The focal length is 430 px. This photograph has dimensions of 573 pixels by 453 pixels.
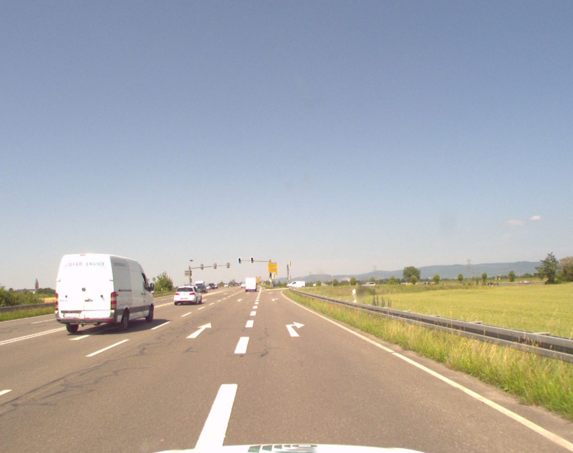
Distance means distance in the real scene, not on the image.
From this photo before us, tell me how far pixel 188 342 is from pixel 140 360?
2.78 metres

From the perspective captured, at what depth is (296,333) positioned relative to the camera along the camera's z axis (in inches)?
513

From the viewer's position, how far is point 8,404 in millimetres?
5238

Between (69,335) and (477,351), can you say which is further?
(69,335)

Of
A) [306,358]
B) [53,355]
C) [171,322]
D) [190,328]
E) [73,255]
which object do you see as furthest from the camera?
[171,322]

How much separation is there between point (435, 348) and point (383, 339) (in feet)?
9.64

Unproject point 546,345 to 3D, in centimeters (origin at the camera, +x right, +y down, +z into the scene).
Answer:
(372, 170, 603)

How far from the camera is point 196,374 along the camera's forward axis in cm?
714

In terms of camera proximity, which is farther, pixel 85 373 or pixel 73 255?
pixel 73 255

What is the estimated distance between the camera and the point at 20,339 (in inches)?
506

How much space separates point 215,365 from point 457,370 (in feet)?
14.4

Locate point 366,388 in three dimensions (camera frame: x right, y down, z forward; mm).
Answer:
(1162, 2332, 5981)

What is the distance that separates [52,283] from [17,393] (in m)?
7.59

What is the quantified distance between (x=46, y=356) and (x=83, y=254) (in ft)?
14.1

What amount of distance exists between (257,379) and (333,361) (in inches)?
81.6

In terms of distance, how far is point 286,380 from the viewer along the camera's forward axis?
21.8 ft

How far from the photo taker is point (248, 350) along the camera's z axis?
9.70m

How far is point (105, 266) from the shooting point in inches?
515

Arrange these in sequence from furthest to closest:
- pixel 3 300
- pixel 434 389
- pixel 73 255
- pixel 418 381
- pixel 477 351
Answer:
pixel 3 300, pixel 73 255, pixel 477 351, pixel 418 381, pixel 434 389

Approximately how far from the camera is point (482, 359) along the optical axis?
6.96 meters

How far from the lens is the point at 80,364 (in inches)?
324

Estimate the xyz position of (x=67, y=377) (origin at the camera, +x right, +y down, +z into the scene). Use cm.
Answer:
(-376, 256, 697)

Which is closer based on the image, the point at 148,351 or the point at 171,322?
the point at 148,351
